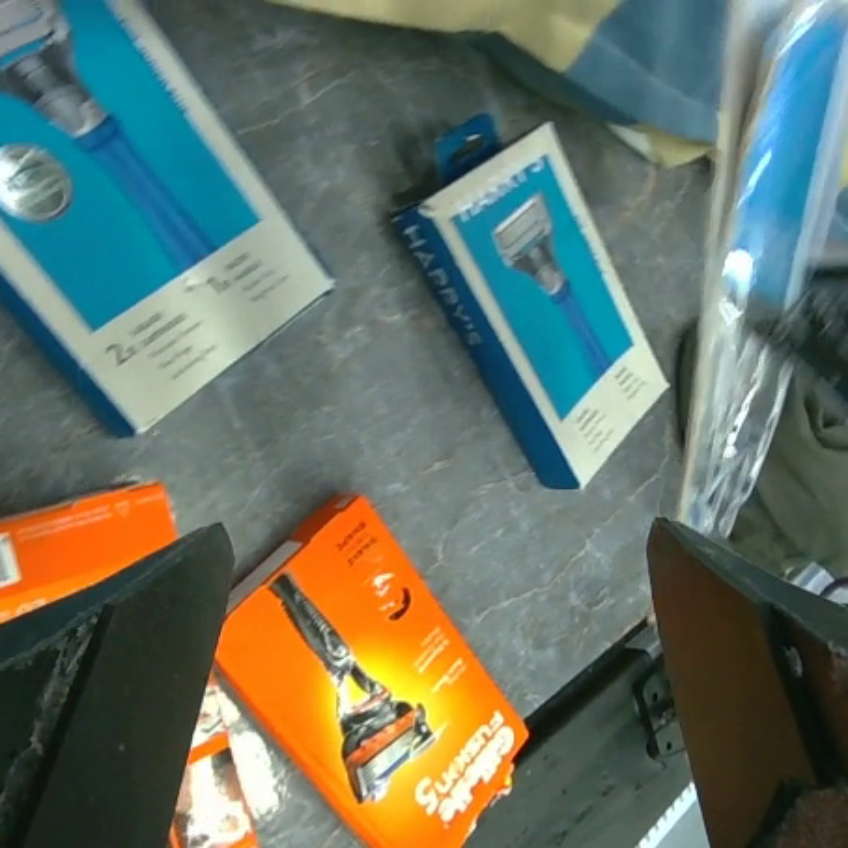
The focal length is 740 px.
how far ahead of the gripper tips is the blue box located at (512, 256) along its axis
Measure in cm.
about 26.8cm
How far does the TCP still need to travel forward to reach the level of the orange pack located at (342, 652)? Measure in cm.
about 6.6cm
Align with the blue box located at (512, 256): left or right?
right
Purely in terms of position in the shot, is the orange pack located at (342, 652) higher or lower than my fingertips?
lower
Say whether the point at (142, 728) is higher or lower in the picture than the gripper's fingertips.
lower
